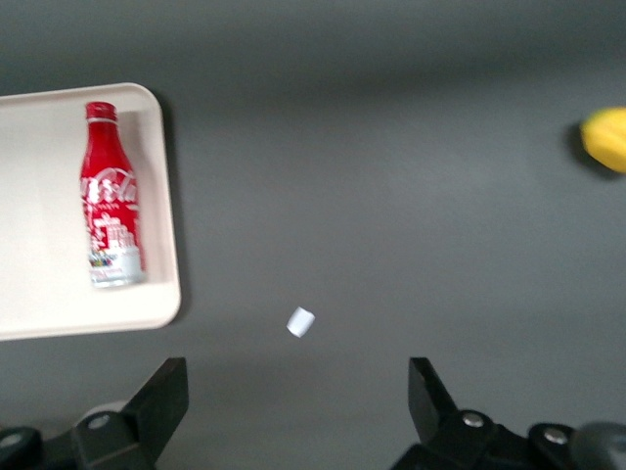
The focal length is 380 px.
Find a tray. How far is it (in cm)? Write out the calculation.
Pixel: (49, 298)
Edge pixels: (72, 89), (91, 332)
Size in pixels = √((91 - 72)² + (332 - 89)²) = 244 px
Actual size ≈ 27.4 cm
Distance from the camera = focal length × actual size / size in pixels = 380 × 27.4 / 244 = 42.7 cm
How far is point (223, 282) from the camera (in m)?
0.421
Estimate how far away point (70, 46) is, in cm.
42.2
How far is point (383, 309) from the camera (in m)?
0.417
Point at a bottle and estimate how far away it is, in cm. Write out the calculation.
Pixel: (108, 175)
Edge pixels: (99, 102), (118, 285)
Size in pixels = √((118 - 99)² + (285 - 102)²) = 184 px
Actual size ≈ 19.2 cm
Distance from the camera = focal length × actual size / size in pixels = 380 × 19.2 / 184 = 39.7 cm
